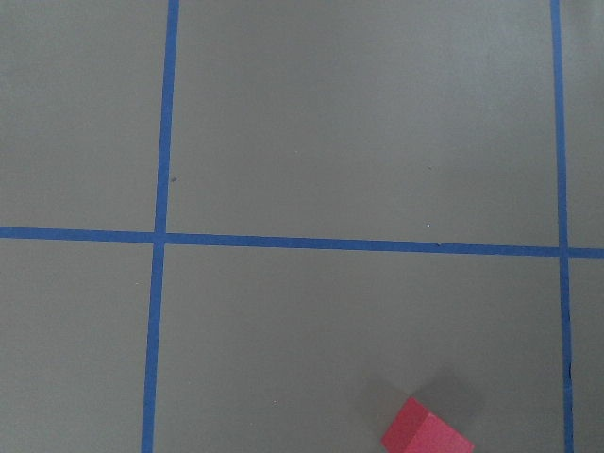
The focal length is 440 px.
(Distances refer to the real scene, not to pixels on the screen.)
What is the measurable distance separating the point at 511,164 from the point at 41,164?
1.509 feet

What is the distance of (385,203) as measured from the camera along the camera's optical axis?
435 mm

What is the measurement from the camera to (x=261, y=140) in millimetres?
426

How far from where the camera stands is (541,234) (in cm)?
45.0

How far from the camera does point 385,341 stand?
423 millimetres

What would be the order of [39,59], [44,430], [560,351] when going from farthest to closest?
[560,351] → [39,59] → [44,430]

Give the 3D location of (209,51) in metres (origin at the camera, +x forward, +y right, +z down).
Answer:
(0.428, -0.090, -0.173)

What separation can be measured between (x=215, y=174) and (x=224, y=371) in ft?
0.606

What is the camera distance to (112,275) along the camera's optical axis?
0.400 meters

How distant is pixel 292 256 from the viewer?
0.420 meters

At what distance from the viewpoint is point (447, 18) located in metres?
0.459

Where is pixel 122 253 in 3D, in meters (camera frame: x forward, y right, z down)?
(0.403, -0.165, 0.023)

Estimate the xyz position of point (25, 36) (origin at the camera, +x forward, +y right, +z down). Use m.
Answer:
(0.410, -0.261, -0.181)

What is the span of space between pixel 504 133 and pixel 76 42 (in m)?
0.433

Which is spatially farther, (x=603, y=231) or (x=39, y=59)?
(x=603, y=231)

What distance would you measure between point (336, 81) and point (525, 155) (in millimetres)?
211

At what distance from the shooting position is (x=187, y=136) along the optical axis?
41.9cm

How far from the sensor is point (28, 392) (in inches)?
15.12

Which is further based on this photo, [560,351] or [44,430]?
[560,351]

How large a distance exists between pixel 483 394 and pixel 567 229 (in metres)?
0.190

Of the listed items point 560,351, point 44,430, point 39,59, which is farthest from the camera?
point 560,351

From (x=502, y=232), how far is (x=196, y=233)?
305mm
